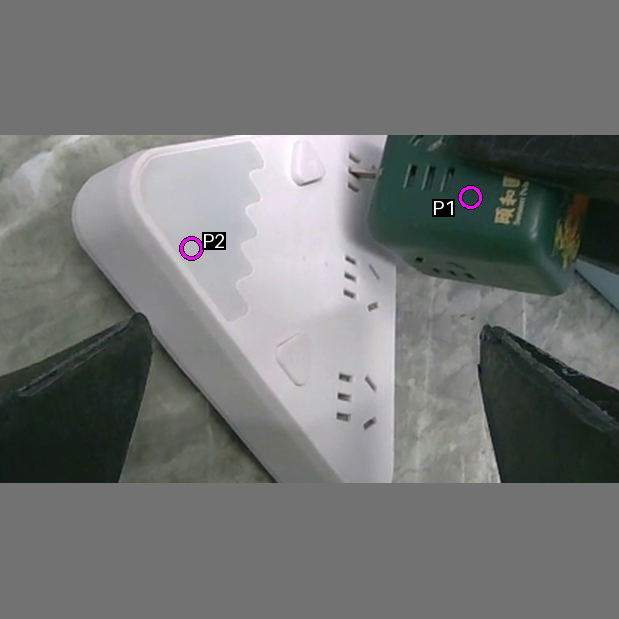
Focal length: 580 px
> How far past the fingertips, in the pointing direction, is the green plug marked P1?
Around 1.6 in.
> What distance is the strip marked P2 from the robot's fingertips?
Around 1.5 in.
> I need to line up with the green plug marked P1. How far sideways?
1.7 in to the right.
